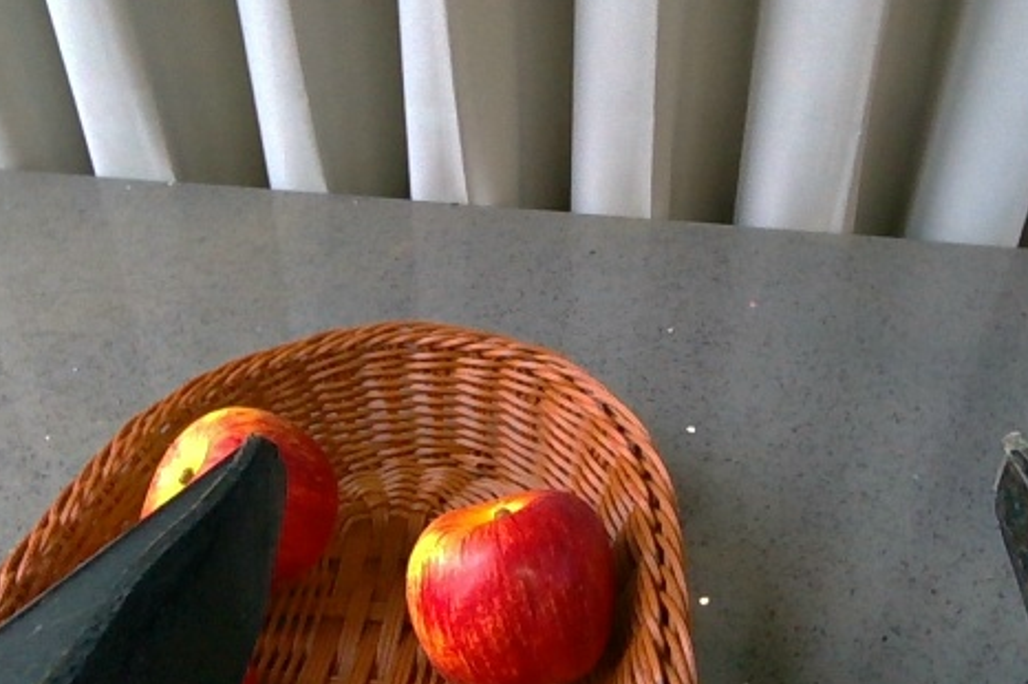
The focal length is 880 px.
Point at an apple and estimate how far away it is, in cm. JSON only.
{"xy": [512, 574], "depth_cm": 28.4}
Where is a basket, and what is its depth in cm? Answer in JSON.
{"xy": [433, 415], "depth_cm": 43.4}
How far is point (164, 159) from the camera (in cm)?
71.8
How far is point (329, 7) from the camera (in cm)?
64.1
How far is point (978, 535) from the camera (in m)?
0.419
